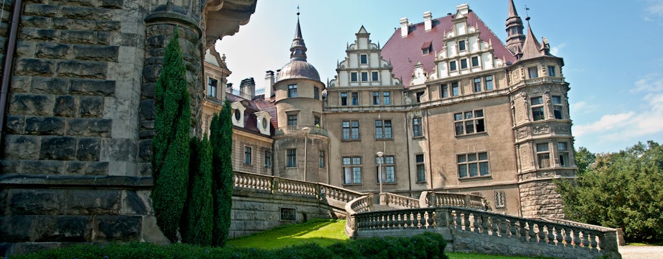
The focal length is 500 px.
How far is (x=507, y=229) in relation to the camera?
16.5m

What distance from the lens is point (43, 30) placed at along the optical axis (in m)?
10.5

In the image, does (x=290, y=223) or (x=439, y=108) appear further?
(x=439, y=108)

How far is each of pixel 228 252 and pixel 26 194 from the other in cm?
504

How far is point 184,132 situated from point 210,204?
1644mm

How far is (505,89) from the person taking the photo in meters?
36.2

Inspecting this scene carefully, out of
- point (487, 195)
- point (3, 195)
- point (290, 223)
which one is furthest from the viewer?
point (487, 195)

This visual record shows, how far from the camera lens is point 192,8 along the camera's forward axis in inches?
458

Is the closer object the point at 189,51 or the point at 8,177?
the point at 8,177

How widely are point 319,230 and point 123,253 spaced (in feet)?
46.7

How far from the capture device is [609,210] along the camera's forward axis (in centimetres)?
2619

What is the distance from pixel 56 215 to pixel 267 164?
91.0 feet

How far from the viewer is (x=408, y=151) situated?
38.9 metres

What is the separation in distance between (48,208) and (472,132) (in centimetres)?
3186

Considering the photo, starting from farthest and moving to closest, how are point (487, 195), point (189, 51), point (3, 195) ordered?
point (487, 195) → point (189, 51) → point (3, 195)

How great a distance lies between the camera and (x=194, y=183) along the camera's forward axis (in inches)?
407

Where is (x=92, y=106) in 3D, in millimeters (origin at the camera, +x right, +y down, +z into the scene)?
(-4990, -479, 10352)

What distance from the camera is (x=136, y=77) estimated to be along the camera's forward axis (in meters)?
10.7

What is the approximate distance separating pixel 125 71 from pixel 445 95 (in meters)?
30.8

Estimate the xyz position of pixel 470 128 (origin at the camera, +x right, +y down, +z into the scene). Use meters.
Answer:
(10.42, -0.07, 37.25)

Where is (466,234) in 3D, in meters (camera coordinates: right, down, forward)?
(4.40, 3.43, 16.17)

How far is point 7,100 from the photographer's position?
1002 centimetres
